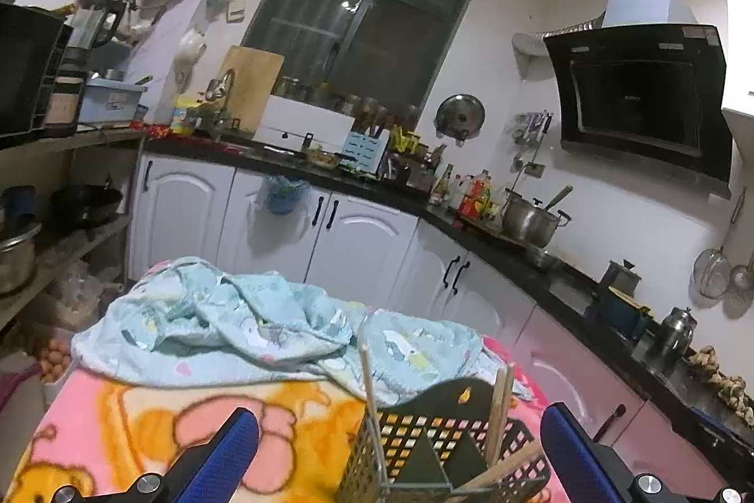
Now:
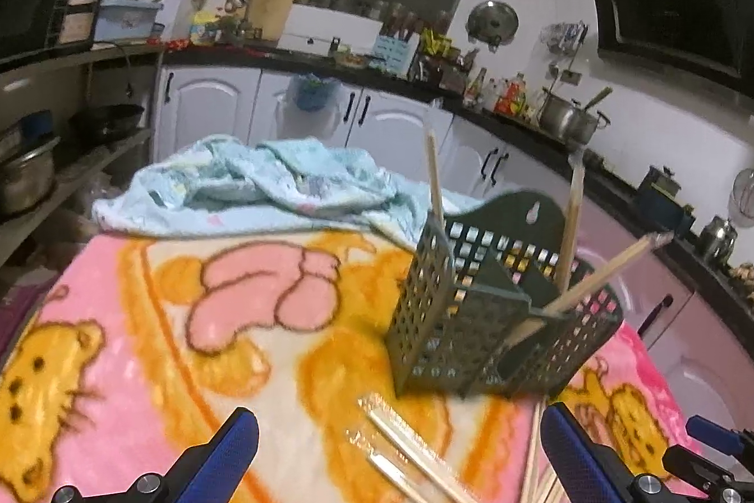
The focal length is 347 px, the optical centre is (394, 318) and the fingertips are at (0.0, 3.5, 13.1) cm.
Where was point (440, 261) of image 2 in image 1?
[374, 459]
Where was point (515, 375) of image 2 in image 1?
out of view
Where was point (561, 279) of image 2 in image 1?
[490, 451]
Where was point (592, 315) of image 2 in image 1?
[517, 480]
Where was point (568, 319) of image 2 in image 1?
[490, 491]
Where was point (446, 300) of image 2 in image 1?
[376, 494]
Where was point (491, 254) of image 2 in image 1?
[425, 432]
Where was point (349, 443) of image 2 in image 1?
out of view
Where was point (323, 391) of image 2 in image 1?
out of view
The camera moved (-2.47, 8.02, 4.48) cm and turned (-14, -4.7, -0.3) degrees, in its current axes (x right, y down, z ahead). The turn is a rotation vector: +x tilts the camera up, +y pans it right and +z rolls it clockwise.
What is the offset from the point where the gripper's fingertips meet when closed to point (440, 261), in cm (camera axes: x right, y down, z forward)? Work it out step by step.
Same point in image 1: (374, 459)
Lens distortion: too large to triangulate
Estimated depth ≈ 21.2 cm
Right of the camera = (x − centre x) × depth / focal length = (440 − 394) × 21.2 / 347 = 2.8 cm
Down from the camera = (y − centre y) × depth / focal length = (261 − 318) × 21.2 / 347 = -3.5 cm
From the fingertips = (right, down, depth) − fingertips = (2.8, -3.5, 21.2) − (0.0, 3.5, 13.1) = (2.8, -7.0, 8.1) cm
Would closing now pinch that exact spot? no
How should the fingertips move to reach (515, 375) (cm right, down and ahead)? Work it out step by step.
Same point in image 1: out of view, so can't triangulate
Estimated depth ≈ 27.9 cm
Right of the camera ≈ 10.2 cm
Down from the camera ≈ 4.9 cm
From the fingertips = (right, down, depth) − fingertips = (10.2, 4.9, 27.9) − (0.0, 3.5, 13.1) = (10.2, 1.4, 14.8) cm
Would closing now pinch that exact spot? no
